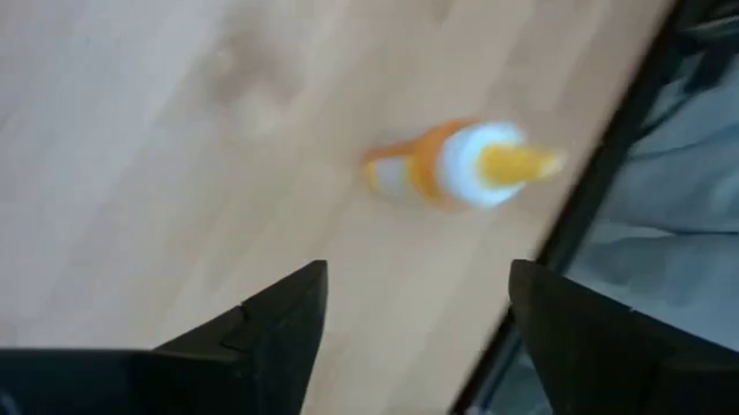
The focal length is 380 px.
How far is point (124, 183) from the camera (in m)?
0.174
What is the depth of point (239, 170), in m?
0.192
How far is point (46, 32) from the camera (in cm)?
15.7
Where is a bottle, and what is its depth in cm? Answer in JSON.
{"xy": [468, 165], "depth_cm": 12.4}
